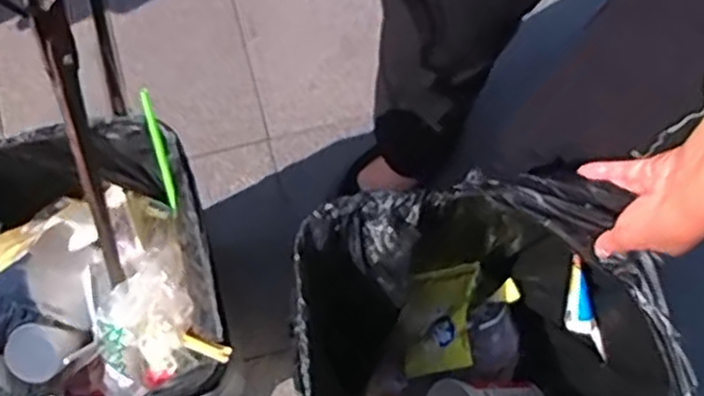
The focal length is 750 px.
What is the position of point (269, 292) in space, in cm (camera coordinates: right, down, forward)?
(-11.5, 13.0, 100.6)

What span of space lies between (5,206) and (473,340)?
20.80 inches

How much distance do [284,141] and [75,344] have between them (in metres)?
0.464

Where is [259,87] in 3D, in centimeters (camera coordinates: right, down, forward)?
(-14.0, -16.3, 111.9)

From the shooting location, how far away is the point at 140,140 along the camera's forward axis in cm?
64.4

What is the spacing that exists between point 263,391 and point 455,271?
306 mm

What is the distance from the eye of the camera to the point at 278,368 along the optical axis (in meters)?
0.972

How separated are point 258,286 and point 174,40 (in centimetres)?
40.5

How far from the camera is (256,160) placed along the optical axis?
1081 mm

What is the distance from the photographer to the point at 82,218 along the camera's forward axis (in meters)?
0.620

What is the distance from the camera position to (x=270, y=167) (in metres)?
1.076

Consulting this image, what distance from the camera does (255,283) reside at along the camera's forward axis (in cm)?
100.7

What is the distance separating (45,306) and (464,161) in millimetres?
558

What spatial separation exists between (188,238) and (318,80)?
53.9 cm

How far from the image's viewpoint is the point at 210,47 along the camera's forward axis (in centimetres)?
113.5

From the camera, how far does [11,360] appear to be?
0.717 meters

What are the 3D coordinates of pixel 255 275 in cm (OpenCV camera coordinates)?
(-13.4, 10.8, 101.2)

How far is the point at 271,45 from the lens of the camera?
114.2 cm
